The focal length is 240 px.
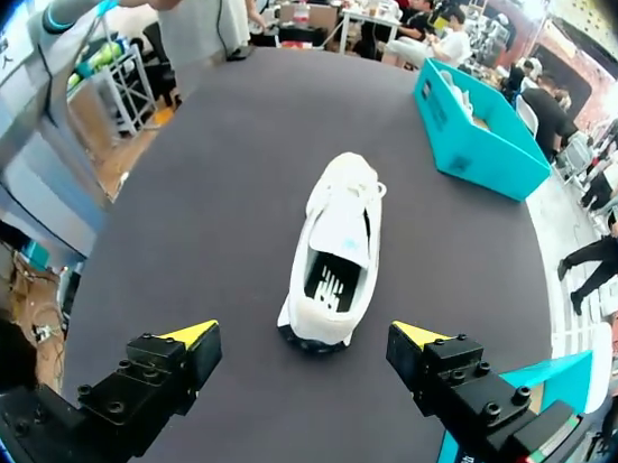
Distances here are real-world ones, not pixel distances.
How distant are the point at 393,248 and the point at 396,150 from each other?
0.757 feet

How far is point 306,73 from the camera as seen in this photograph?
603 mm

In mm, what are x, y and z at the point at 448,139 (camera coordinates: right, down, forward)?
(285, -191, 398)

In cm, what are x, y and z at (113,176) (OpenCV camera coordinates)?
(-149.0, -43.9, 131.8)

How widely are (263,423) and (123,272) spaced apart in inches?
12.05

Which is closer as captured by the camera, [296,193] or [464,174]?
[296,193]

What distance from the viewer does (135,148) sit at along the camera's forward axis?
146.2cm

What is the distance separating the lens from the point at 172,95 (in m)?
1.677

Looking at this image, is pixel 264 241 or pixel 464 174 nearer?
pixel 264 241

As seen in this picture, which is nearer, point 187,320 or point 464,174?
point 187,320

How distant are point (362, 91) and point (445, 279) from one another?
0.535 metres

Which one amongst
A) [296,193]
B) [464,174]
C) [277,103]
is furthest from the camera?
[277,103]

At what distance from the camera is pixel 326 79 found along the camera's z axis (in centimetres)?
59.1

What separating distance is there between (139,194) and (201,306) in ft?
0.852

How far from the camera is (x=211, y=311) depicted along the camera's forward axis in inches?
11.15

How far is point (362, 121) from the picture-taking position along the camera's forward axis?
49.3 cm

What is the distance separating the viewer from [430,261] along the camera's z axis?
341 mm

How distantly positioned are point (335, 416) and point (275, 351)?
0.118 m

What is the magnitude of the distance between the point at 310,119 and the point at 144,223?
0.396m

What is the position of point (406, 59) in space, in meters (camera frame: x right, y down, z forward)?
(0.939, -1.658, 1.687)

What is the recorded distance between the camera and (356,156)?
34.4 centimetres

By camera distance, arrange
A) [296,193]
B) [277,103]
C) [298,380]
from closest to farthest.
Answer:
[298,380] < [296,193] < [277,103]

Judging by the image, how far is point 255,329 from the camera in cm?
27.9
